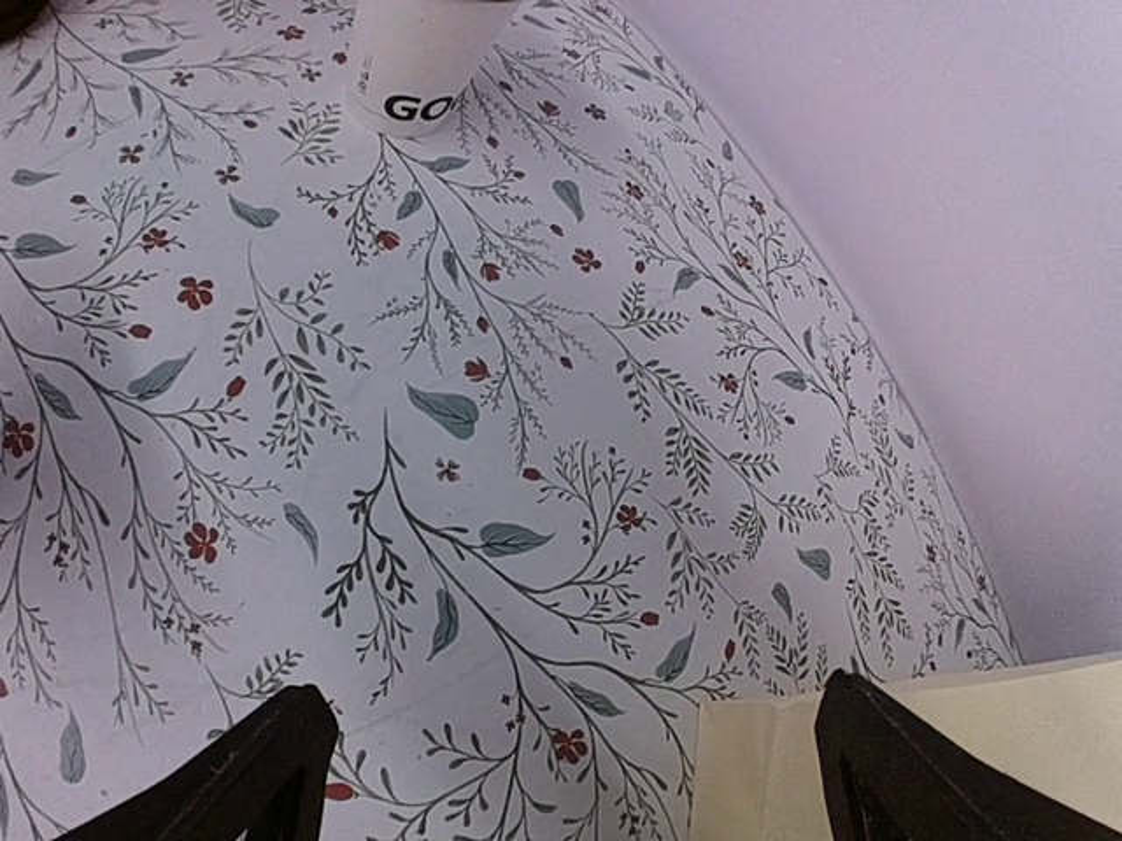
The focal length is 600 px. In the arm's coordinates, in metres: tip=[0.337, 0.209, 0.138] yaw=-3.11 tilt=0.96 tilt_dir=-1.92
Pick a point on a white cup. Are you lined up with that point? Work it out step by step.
White cup: at (418, 51)
Spot straight below the gripper: (408, 691)
Gap right in the image ≈ -0.038 m
Gap up in the image ≈ 0.263 m
Image right, in the arm's axes = (cos(yaw), sin(yaw)) = (cos(-3.11), sin(-3.11)) = (-1.000, -0.032)
Image up, in the arm's axes = (-sin(yaw), cos(yaw)) = (0.032, -1.000)
Move = gap right × image right + gap up × image up = -0.038 × (-1.000, -0.032) + 0.263 × (0.032, -1.000) = (0.046, -0.262) m
Target = tip + move = (0.337, 0.209) + (0.046, -0.262) = (0.383, -0.053) m
Length of the move = √(0.046² + (-0.262)²) = 0.266 m
Lined up (within 0.02 m)? 0.266 ≥ 0.02, so no
